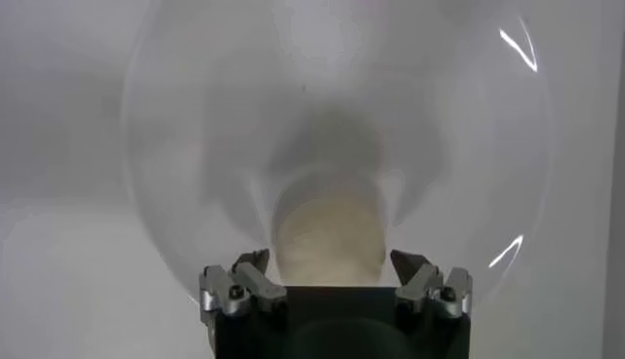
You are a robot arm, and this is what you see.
**hey which is further back, the spot at pixel (415,184) or the spot at pixel (156,53)**
spot at pixel (415,184)

**Tell me the distance from the viewpoint to the spot at pixel (28,242). Give it in cm. Number only.**
21.7

**how far is it the spot at pixel (388,98) to the spot at pixel (415,184)
Give it in cm. Number only.**
7.3

**how far is it the spot at pixel (29,160) to the spot at pixel (285,33)
Give it in cm. Number only.**
19.6

**The spot at pixel (245,306) and the spot at pixel (29,160): which one is nearer to the camera?**
spot at pixel (245,306)

**In this picture, how far from the camera is the spot at pixel (388,98)? Give it in cm. Number only.**
25.4

**Depth estimate for the spot at pixel (285,33), please. Give it in cm. Number only.**
23.6

